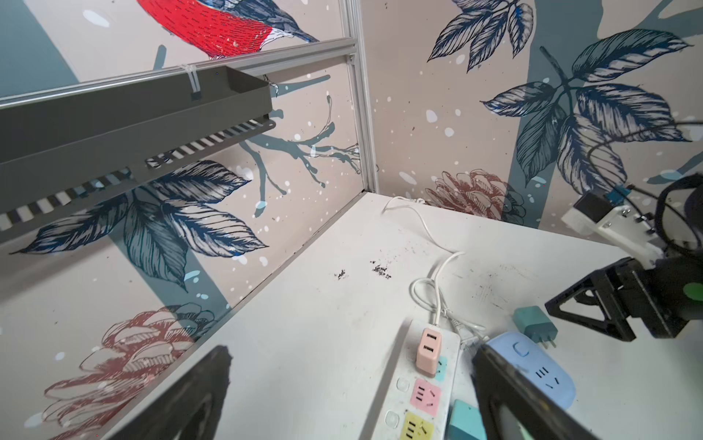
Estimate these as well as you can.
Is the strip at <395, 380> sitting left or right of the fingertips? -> Right.
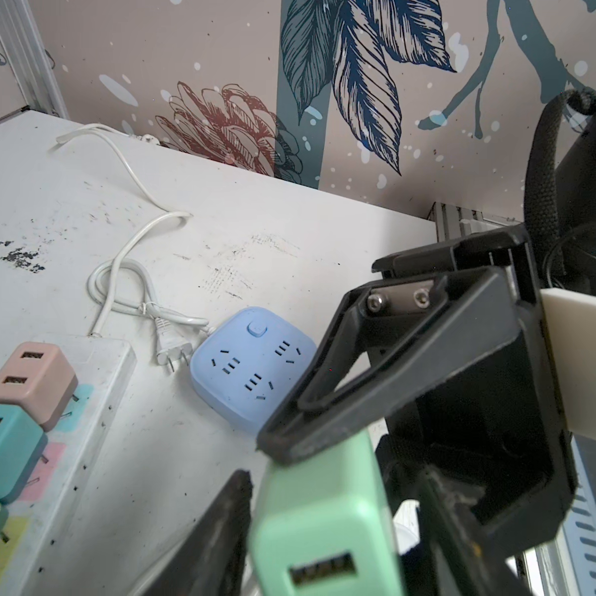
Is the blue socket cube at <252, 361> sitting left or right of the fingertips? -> Left.
